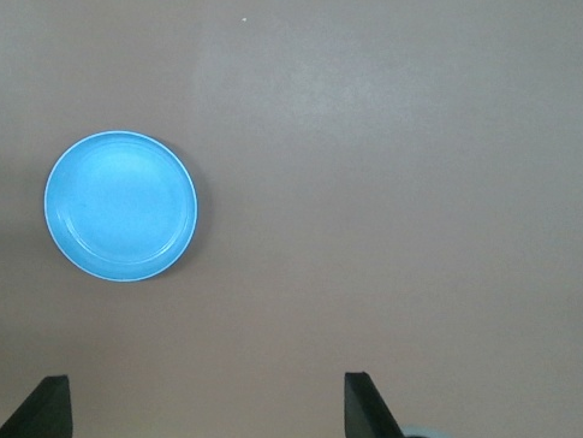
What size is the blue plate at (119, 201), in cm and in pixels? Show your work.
True size ≈ 19.6 cm
Edges: (45, 206), (196, 206)
Size in the image = 196 - 45 = 151 px
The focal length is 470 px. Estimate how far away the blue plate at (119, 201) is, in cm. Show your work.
Distance from the camera = focal length · true size / size in the image = 470 · 19.6 / 151 = 61.0 cm
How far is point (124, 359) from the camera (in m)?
0.660
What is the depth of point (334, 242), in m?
0.633
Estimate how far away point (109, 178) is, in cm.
60.7
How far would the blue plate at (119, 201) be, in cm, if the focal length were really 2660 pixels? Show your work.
Distance from the camera = focal length · true size / size in the image = 2660 · 19.6 / 151 = 345.3 cm
